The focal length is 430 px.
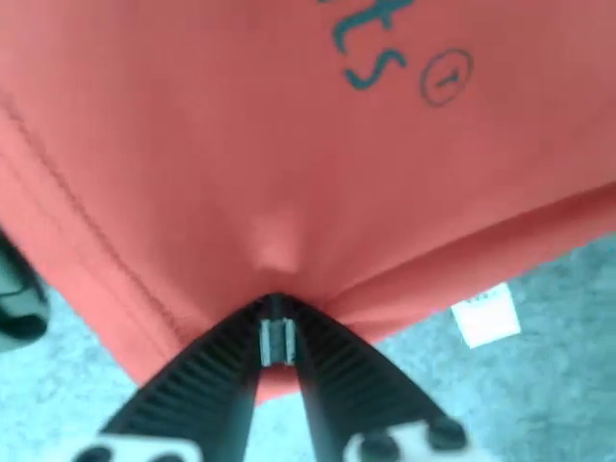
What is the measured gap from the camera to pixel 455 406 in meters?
0.153

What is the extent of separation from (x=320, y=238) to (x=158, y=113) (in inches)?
2.04

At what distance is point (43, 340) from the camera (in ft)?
0.407

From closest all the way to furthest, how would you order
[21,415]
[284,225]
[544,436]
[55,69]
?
[55,69] → [284,225] → [21,415] → [544,436]

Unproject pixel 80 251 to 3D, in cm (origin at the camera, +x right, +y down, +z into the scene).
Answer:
(-5.5, 0.5, 10.7)

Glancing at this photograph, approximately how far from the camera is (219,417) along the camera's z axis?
3.36 inches

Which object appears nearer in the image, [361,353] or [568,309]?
[361,353]

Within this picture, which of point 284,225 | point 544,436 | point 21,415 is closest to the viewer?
point 284,225

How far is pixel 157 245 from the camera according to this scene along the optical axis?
110mm

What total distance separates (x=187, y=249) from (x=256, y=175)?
2.7 centimetres

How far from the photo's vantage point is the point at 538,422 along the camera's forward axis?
6.36 inches

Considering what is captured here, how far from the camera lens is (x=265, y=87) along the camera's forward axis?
0.097 m

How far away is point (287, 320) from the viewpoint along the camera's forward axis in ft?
0.377

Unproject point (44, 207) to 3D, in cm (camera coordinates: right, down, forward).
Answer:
(-6.0, -0.6, 10.0)

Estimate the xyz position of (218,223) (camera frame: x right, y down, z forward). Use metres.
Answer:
(-0.023, -0.002, 0.112)

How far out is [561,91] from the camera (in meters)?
0.107

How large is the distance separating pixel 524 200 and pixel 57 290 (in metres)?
0.126

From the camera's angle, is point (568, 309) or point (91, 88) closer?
point (91, 88)

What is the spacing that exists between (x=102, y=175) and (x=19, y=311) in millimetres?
40

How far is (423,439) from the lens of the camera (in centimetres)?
7.3

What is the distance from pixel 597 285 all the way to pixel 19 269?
0.523 ft

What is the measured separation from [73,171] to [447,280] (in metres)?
0.101

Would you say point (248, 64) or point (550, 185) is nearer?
point (248, 64)
